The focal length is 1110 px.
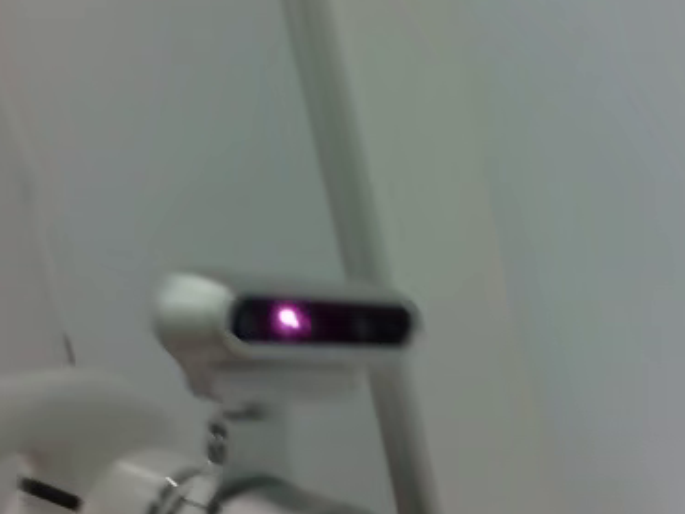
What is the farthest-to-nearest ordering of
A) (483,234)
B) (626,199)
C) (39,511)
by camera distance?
(483,234), (626,199), (39,511)

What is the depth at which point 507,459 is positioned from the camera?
1052 mm

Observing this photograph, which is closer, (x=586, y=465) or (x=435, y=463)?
(x=586, y=465)

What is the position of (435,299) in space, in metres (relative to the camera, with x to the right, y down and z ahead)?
(0.093, 0.042, 1.111)

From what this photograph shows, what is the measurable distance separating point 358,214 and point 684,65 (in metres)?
0.590

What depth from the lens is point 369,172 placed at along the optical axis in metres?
1.184

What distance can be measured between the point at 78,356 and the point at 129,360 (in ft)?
0.168

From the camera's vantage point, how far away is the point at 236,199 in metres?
1.173

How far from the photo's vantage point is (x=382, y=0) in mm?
1043

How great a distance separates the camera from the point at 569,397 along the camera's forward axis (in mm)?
902

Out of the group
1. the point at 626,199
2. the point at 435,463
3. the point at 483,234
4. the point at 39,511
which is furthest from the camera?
the point at 435,463

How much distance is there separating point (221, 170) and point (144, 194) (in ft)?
0.271

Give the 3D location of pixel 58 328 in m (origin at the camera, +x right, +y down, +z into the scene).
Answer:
(-0.288, 0.073, 1.146)

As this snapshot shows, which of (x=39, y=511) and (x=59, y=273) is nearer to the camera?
(x=39, y=511)

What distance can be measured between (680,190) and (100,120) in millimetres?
646

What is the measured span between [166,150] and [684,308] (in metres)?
0.608

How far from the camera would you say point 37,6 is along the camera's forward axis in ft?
3.694

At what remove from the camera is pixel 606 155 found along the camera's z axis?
760mm

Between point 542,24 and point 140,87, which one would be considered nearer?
point 542,24

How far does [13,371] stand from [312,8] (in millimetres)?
482

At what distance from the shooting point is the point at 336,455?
122.2cm

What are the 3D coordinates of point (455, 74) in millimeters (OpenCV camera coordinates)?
(96, -154, 940)

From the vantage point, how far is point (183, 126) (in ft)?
3.796
